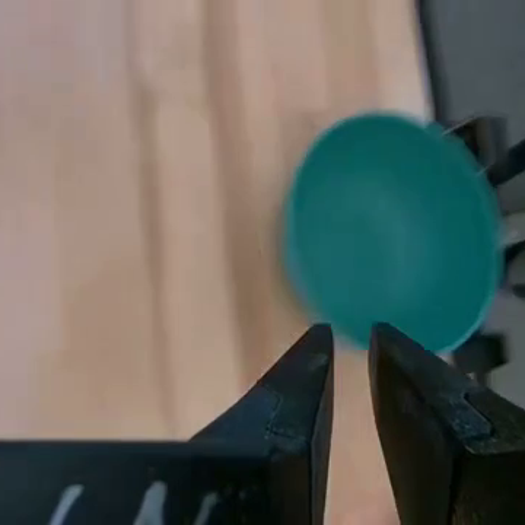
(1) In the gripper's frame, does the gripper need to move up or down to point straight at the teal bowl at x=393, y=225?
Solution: down
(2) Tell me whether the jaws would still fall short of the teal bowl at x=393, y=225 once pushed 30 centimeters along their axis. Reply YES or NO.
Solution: NO
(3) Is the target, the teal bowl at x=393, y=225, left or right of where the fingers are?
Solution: right
